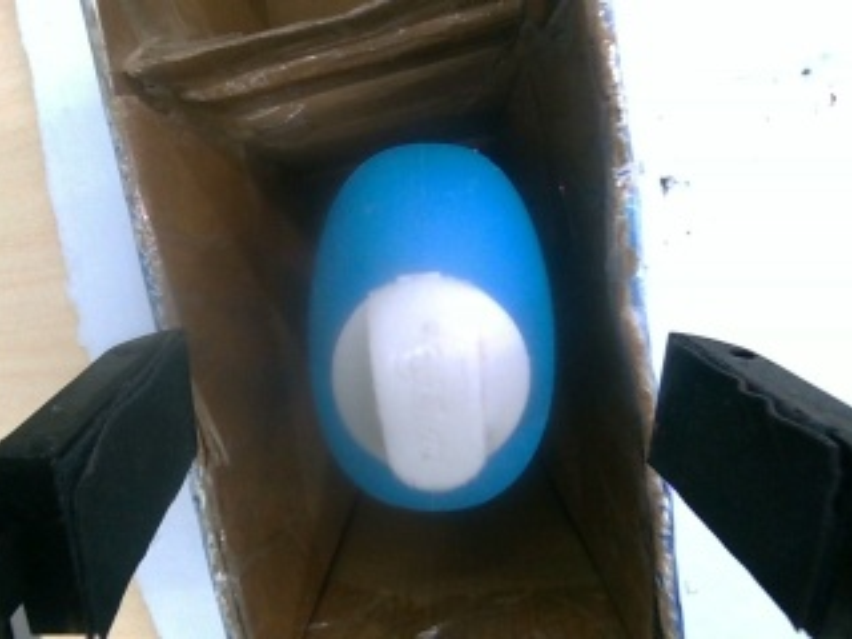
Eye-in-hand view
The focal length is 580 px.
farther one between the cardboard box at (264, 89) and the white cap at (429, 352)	The cardboard box
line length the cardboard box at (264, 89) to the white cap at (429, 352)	110 mm
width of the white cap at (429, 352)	31 mm
